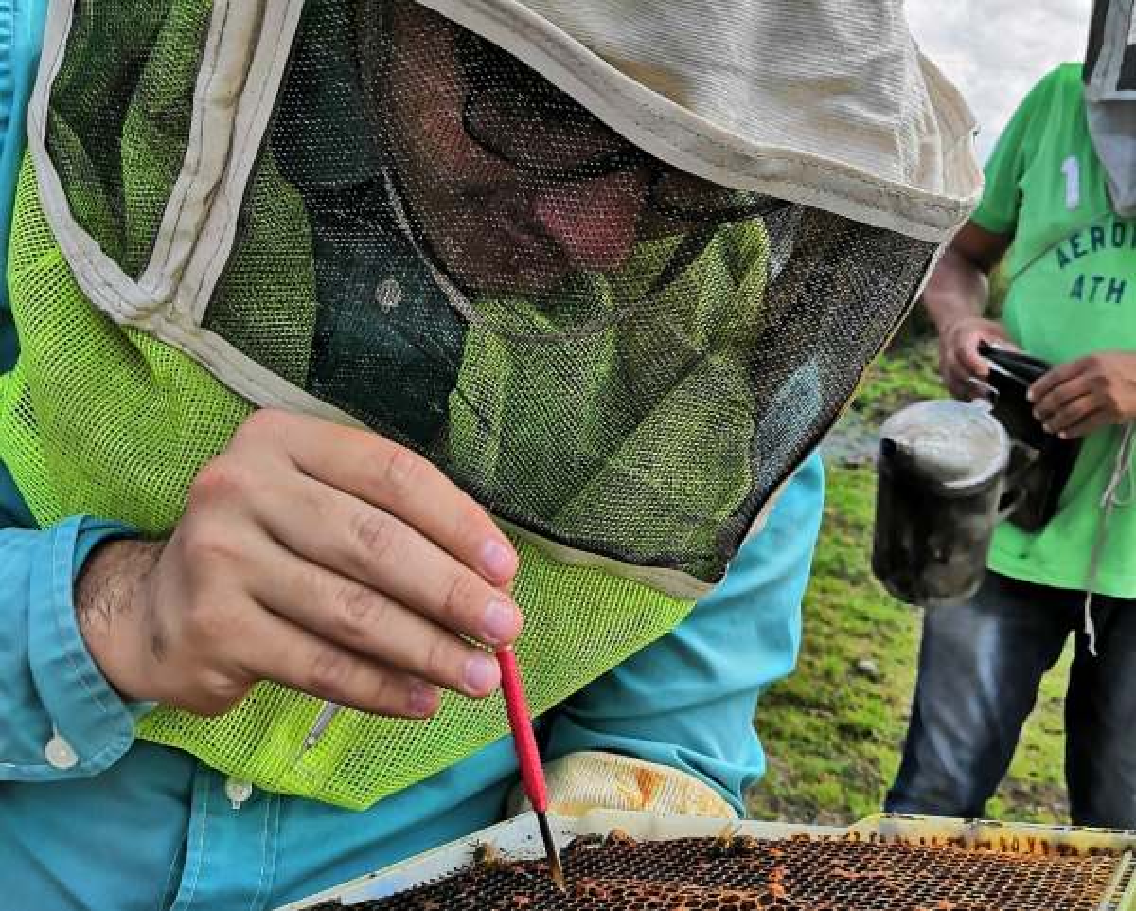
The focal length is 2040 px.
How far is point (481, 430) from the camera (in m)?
0.82
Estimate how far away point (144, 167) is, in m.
0.80
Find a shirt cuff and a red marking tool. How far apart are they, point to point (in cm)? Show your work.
Shirt cuff: at (71, 661), depth ≈ 79.9 cm
Red marking tool: at (529, 756), depth ≈ 81.7 cm
Gap across the image ≈ 18.3 cm
Depth gap = 81.7 − 79.9 = 1.8 cm
Total distance = √(gap across the image² + depth gap²) = √(18.3² + 1.8²) = 18.4 cm
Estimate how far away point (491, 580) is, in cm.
74.9
